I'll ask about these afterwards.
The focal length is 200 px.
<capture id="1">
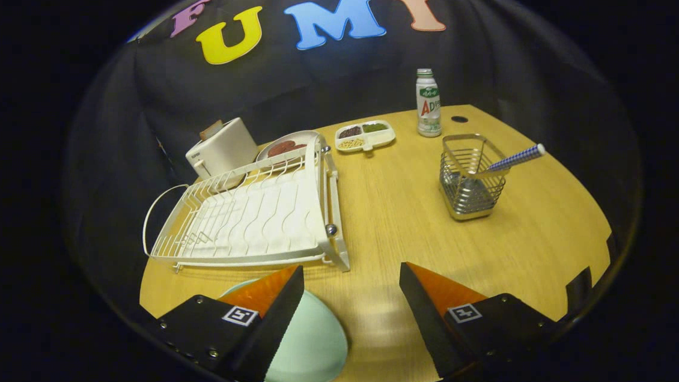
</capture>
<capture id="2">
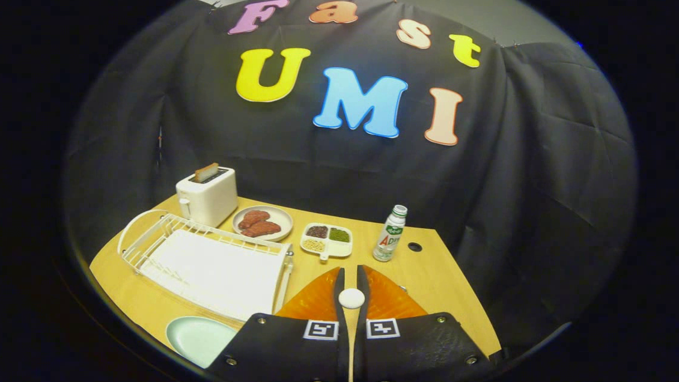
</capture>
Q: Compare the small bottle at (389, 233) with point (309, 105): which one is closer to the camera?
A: The small bottle at (389, 233)
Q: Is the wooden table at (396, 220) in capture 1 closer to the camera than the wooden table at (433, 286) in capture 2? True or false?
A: True
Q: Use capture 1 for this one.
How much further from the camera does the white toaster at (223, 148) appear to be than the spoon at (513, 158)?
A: 30.0 cm
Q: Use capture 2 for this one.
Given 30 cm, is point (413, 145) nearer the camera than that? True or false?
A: False
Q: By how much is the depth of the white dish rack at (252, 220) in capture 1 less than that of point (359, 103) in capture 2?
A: 38.9 cm
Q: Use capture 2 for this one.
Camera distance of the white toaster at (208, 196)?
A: 47.4 cm
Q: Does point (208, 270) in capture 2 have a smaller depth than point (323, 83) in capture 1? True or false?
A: True
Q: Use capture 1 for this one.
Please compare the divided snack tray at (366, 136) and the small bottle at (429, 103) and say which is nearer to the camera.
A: The small bottle
